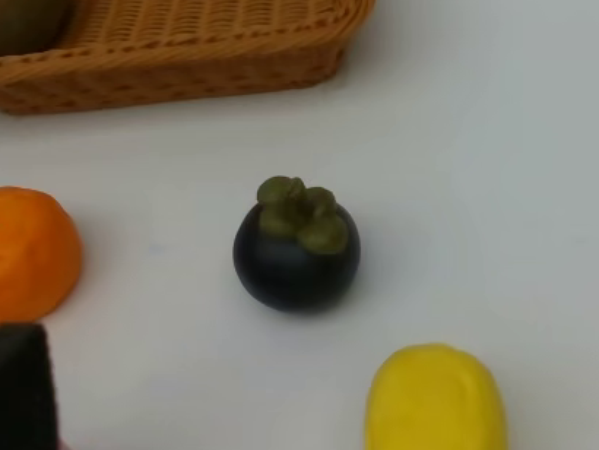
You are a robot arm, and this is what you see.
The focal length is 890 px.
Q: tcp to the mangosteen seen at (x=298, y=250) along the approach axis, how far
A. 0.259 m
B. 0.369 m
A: A
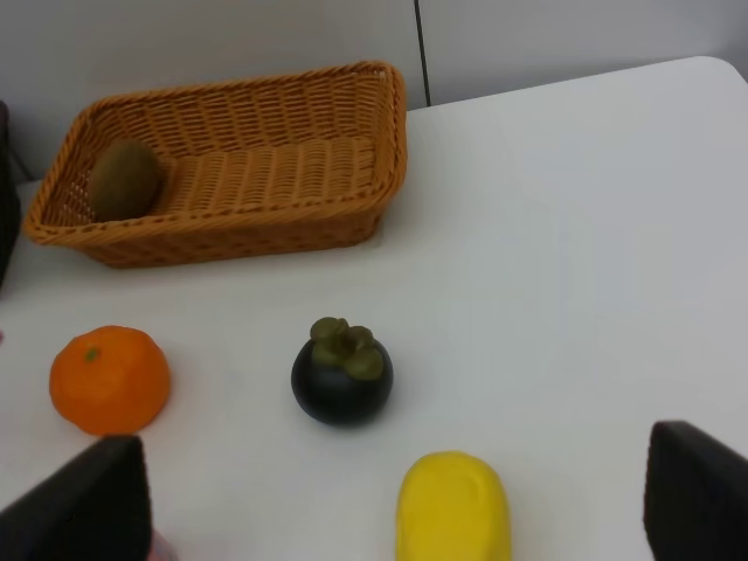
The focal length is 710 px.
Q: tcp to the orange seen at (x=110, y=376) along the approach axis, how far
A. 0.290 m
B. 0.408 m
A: A
